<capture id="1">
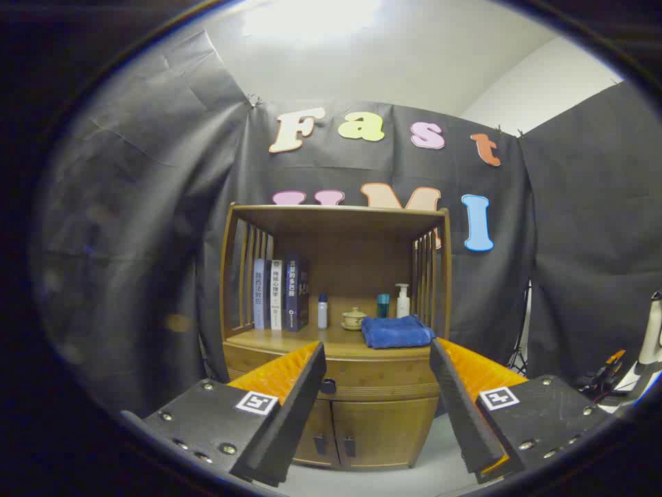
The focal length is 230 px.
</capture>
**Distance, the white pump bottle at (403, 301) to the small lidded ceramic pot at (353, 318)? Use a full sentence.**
The Euclidean distance from the white pump bottle at (403, 301) to the small lidded ceramic pot at (353, 318) measures 7.2 in.

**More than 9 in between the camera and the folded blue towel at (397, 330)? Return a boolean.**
True

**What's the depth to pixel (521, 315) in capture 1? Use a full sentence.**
Pixel (521, 315) in capture 1 appears at a camera distance of 31.2 in.

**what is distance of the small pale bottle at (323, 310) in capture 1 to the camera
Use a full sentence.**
From the lens, the small pale bottle at (323, 310) in capture 1 is about 28.6 in away.

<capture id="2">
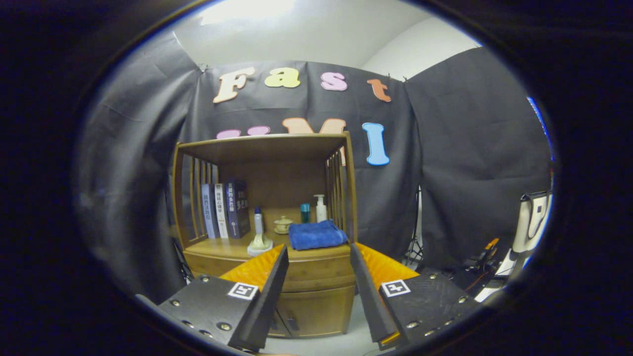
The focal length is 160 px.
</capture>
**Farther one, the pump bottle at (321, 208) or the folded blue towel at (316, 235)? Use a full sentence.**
Of the pump bottle at (321, 208) and the folded blue towel at (316, 235), the one farther from the camera is the pump bottle.

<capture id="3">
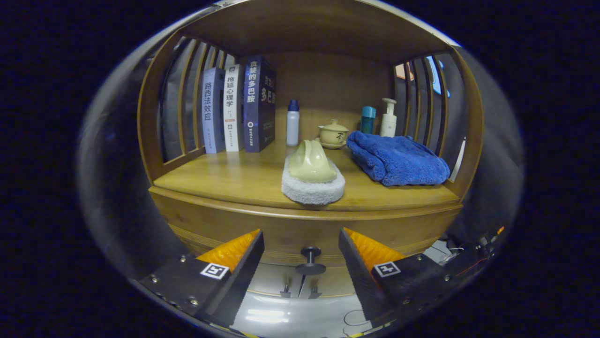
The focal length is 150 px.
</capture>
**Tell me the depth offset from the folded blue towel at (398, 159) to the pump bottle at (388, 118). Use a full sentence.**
With the folded blue towel at (398, 159) set to zero depth, the pump bottle at (388, 118) sits at 6.5 in.

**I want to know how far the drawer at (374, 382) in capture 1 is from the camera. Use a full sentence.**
The camera is separated from the drawer at (374, 382) in capture 1 by 16.8 in.

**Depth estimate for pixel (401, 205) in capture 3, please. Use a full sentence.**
The range from the camera to pixel (401, 205) in capture 3 is 6.5 in.

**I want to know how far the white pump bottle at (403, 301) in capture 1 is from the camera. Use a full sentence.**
The photo places the white pump bottle at (403, 301) in capture 1 at a depth of 28.1 in.

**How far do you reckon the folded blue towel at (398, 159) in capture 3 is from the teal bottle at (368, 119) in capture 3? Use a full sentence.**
The segment joining the folded blue towel at (398, 159) in capture 3 and the teal bottle at (368, 119) in capture 3 has a length of 8.8 in.

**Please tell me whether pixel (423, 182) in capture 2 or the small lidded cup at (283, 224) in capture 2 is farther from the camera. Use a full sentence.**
Of pixel (423, 182) in capture 2 and the small lidded cup at (283, 224) in capture 2, the one sitting further away is pixel (423, 182) in capture 2.

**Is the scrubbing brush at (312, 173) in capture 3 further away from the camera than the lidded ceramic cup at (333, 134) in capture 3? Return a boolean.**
False

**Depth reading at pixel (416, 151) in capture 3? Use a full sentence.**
From where the picture was taken, pixel (416, 151) in capture 3 is about 9.6 in away.

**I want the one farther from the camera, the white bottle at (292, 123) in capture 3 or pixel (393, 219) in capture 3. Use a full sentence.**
Between the white bottle at (292, 123) in capture 3 and pixel (393, 219) in capture 3, the more distant from the lens is the white bottle at (292, 123) in capture 3.

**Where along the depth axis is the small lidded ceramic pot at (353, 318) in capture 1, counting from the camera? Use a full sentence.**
The small lidded ceramic pot at (353, 318) in capture 1 lies at roughly 27.2 in from the camera.

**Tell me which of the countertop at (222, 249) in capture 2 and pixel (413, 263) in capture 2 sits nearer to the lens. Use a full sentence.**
In the depth comparison of the countertop at (222, 249) in capture 2 and pixel (413, 263) in capture 2, the closer one is the countertop at (222, 249) in capture 2.

